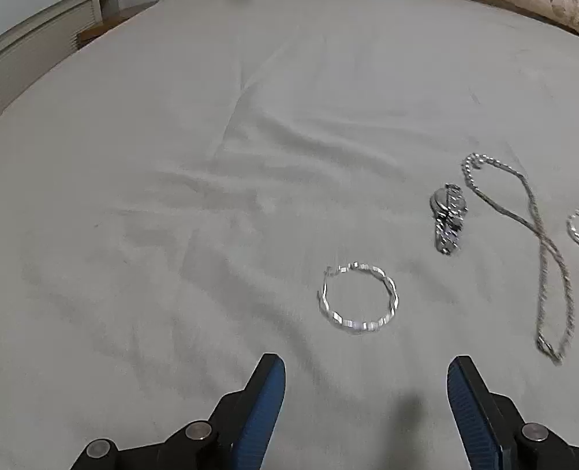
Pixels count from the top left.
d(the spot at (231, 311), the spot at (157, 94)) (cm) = 29.3
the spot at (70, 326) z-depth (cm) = 16.9
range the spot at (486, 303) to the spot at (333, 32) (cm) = 47.2
